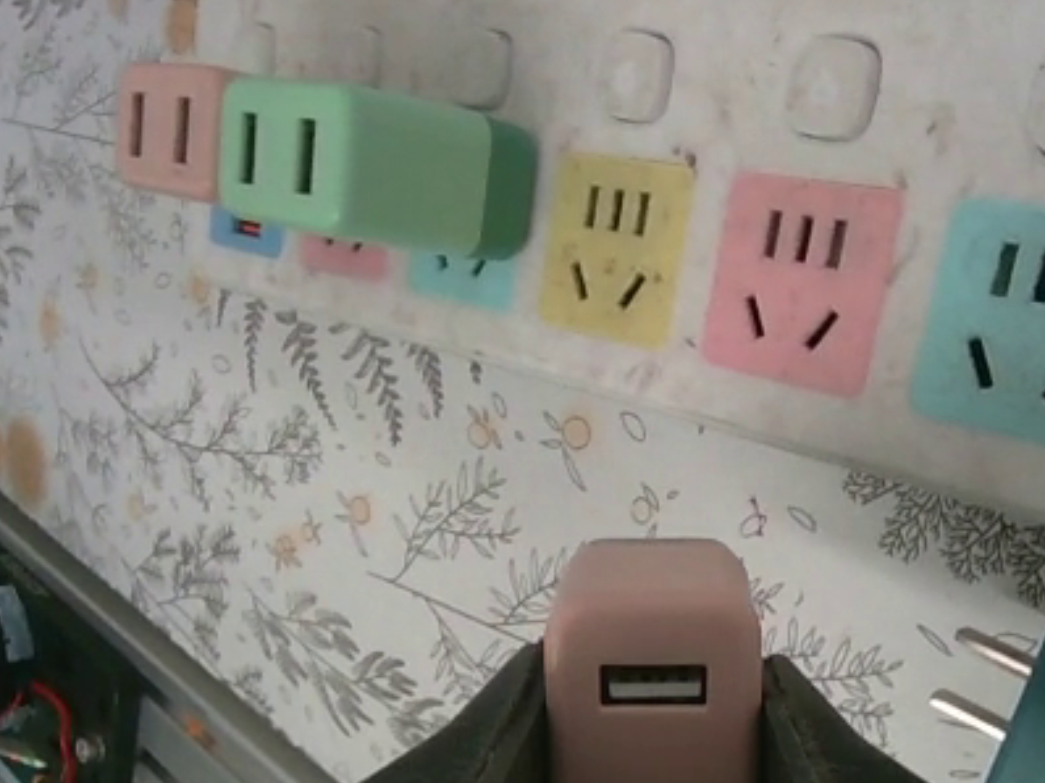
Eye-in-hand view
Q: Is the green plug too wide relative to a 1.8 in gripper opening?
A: No
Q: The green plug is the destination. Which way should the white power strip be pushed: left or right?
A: left
